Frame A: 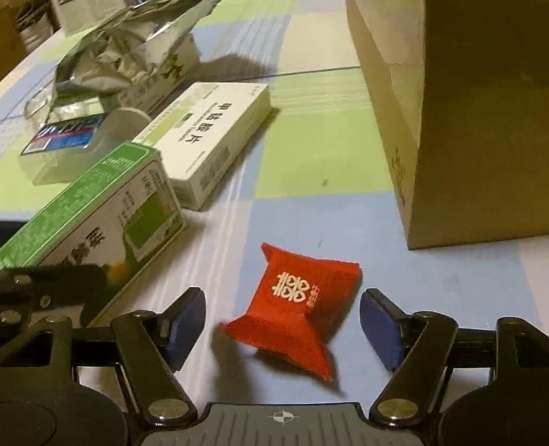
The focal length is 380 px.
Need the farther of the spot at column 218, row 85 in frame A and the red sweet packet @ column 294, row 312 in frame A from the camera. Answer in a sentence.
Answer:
The spot at column 218, row 85 in frame A is the farther one.
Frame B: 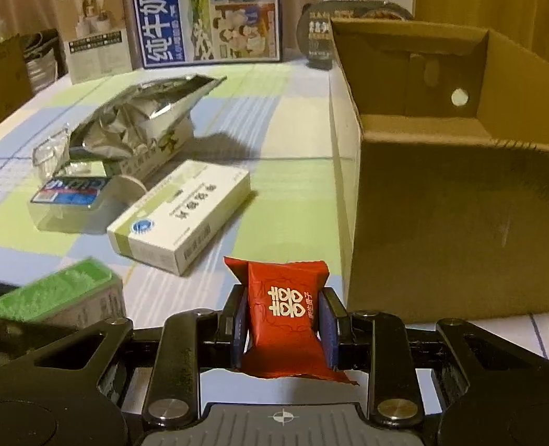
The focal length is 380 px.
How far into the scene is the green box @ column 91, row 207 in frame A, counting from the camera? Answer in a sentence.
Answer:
The depth is 16.3 cm.
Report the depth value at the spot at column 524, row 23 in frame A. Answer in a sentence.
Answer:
The spot at column 524, row 23 in frame A sits about 9.8 cm away.
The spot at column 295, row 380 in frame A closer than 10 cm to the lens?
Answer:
No
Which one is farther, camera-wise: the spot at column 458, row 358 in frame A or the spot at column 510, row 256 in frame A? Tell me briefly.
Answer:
the spot at column 510, row 256 in frame A
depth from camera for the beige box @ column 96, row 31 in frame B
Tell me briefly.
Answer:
Approximately 61.7 cm.
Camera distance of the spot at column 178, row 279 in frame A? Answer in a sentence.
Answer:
That's 19.8 cm.
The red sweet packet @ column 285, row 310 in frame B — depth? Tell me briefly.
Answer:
Approximately 12.1 cm.
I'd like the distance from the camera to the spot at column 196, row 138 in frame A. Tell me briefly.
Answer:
24.2 cm or so.
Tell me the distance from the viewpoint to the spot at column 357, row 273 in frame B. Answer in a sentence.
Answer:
That's 20.7 cm.
